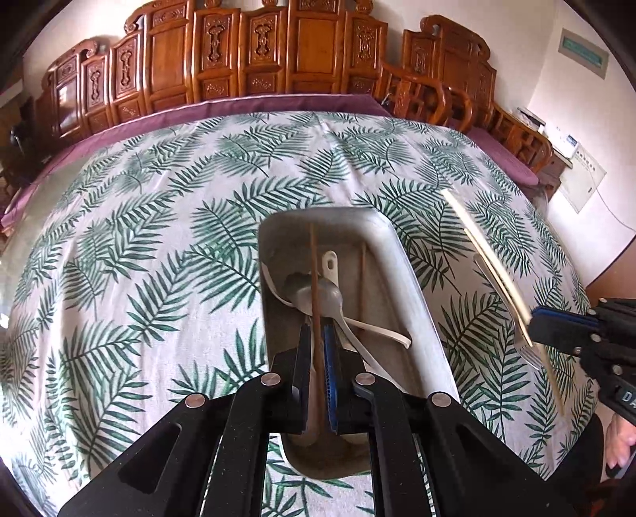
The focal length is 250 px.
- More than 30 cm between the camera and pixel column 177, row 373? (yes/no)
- No
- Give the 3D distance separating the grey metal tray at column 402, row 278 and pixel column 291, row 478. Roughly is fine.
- 19 cm
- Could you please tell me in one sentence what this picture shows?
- A black gripper reaches over a metal tray of utensils on a table covered with a leaf-patterned cloth.
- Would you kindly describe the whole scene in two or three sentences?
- A table with a white cloth printed with green leaves holds a grey metal tray containing spoons and slim wooden sticks, with more utensils lying to the right. Black gripper jaws reach in from the bottom, and part of another black device and a hand appear at the right edge. Carved wooden seating with purple cushions stands behind the table against a pale wall.
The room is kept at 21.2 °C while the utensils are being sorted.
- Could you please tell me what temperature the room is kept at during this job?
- The room is kept at 21.2 °C.
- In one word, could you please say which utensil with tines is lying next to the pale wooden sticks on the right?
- Fork
